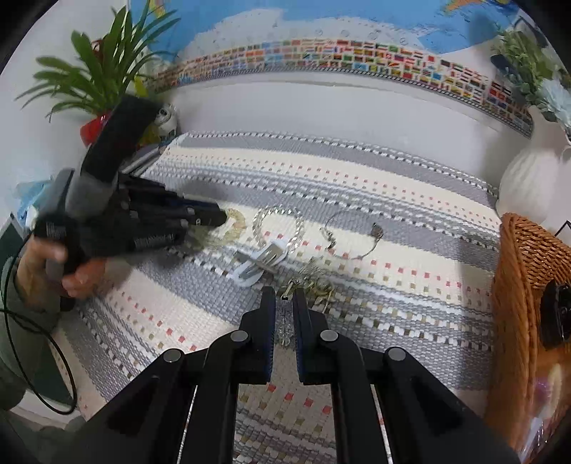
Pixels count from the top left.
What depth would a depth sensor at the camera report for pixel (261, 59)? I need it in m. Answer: 0.287 m
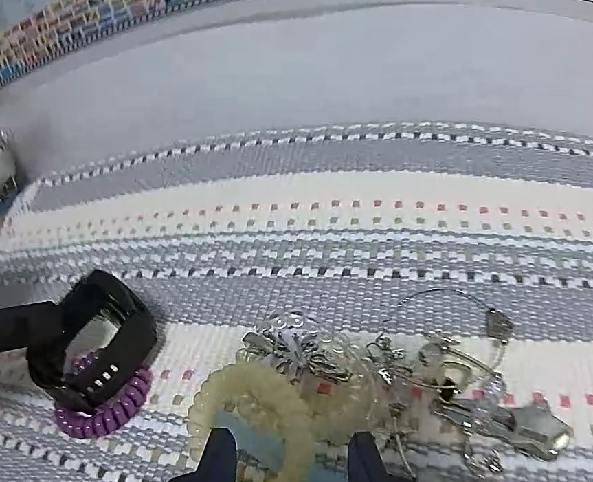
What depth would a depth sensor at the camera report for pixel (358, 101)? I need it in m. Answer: 0.324 m
